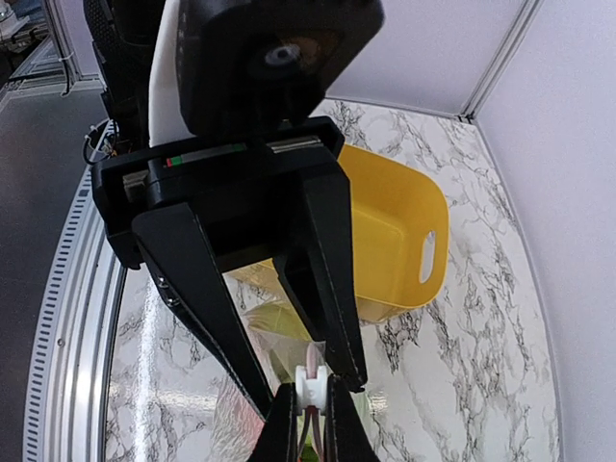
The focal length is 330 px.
The camera is separated from the zipper @ (310, 379) by 0.089 meters.
The real-world distance between the zipper @ (310, 379) and pixel (122, 119) is approximately 0.574 meters.
A straight line from pixel (488, 429) to pixel (475, 176) would be 0.490 meters long.
The distance of pixel (553, 61) from pixel (504, 135) is about 0.218 meters.
